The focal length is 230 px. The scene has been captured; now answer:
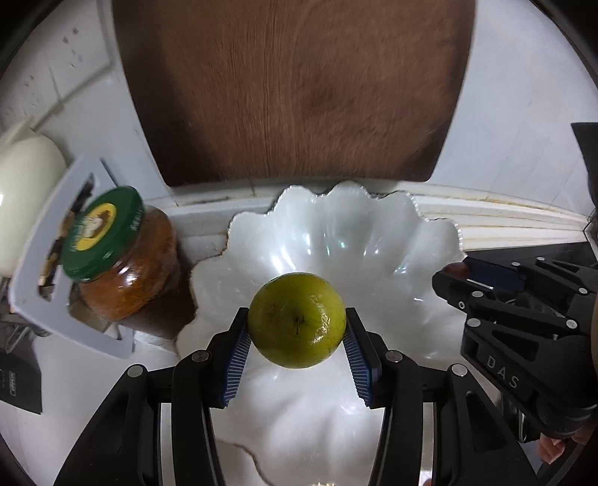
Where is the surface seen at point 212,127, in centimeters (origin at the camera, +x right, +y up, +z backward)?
(-6.6, 9.9, -15.3)

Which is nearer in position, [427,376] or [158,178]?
[427,376]

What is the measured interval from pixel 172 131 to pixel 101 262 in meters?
0.117

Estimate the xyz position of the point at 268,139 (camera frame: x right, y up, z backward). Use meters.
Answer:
(-0.022, 0.091, -0.167)

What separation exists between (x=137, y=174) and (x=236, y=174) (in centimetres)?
13.6

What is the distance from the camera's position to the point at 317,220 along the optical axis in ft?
0.790

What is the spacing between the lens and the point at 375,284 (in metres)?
0.236

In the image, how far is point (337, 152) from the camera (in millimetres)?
178

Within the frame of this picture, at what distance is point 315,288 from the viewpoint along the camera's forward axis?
9.9 centimetres

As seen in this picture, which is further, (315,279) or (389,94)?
(389,94)

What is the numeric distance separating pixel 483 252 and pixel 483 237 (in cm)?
3.7

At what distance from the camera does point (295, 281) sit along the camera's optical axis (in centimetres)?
10.1

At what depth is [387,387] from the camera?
0.063 meters

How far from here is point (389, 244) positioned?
24.5 cm

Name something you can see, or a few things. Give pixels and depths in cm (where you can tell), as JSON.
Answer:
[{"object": "brown wooden board", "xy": [292, 89], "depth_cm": 13.2}, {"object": "glass jar", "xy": [123, 261]}, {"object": "white scalloped bowl", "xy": [336, 232], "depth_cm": 24.9}, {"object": "green round fruit", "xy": [296, 319], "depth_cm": 9.1}, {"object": "cream kettle", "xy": [26, 194]}]

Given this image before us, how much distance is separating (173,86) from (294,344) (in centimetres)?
18.5

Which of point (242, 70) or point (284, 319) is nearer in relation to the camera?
point (284, 319)

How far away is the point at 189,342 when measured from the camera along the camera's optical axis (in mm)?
151
